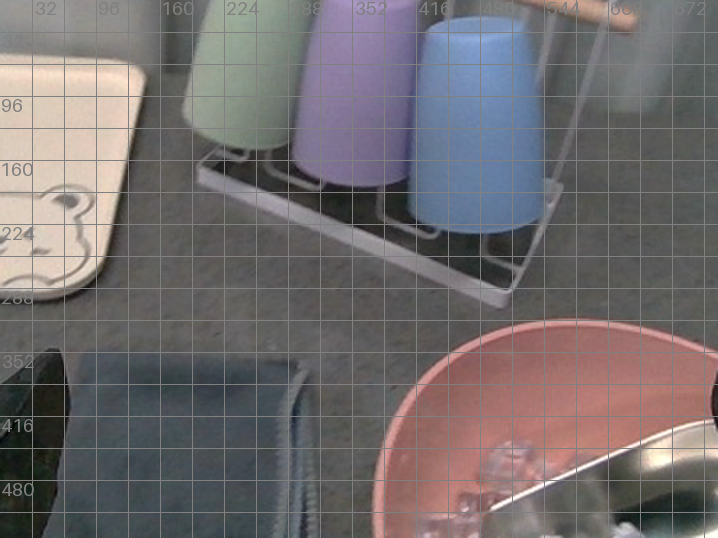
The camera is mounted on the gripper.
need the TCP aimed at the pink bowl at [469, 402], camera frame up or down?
In the picture, down.
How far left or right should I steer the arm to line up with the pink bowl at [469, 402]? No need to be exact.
Around 6 cm right.
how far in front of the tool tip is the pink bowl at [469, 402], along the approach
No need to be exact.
16 cm from the fingertips.
